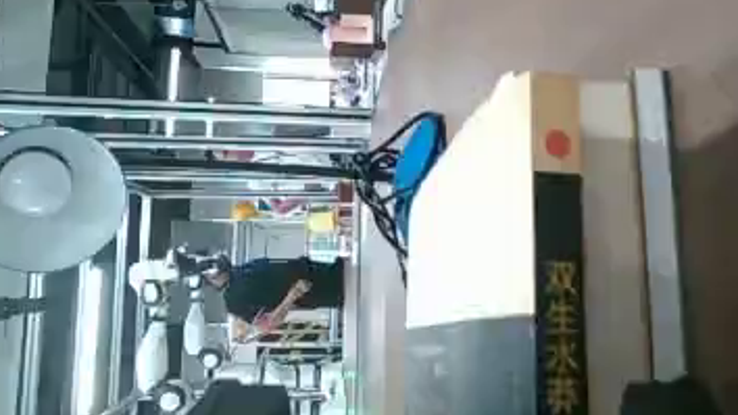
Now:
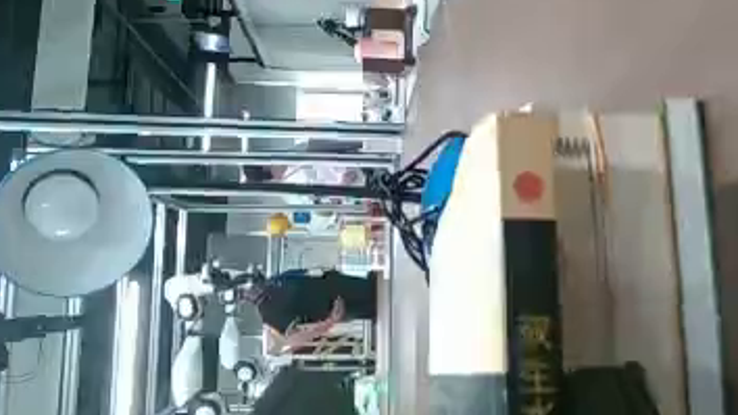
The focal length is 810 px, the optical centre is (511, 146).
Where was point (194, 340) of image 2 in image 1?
[159, 326]
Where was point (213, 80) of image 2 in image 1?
[177, 64]
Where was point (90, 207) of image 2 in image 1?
[64, 184]
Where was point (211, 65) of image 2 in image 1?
[175, 50]
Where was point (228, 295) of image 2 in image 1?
[193, 280]
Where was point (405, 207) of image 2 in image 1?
[378, 187]
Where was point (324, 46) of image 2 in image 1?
[290, 32]
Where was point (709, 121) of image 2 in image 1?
[673, 89]
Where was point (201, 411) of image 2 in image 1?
[165, 397]
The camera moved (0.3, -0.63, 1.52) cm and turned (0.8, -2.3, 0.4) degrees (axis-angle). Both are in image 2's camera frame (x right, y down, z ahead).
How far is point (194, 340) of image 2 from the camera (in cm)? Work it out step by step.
Match in image 1: (159, 326)
Lens distortion: small
With the camera's turn undone = (159, 326) rotated by (-0.8, 2.3, -0.4) degrees = (197, 337)
Disparity in x = 197 - 194 = 3 px, too small to triangulate
Depth: about 343.7 cm
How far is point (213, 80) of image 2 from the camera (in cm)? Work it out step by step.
Match in image 1: (177, 64)
Lens distortion: small
With the camera's turn undone = (177, 64) rotated by (-0.8, 2.3, -0.4) degrees = (214, 79)
Disparity in x = 214 - 213 = 1 px, too small to triangulate
Depth: about 597.3 cm
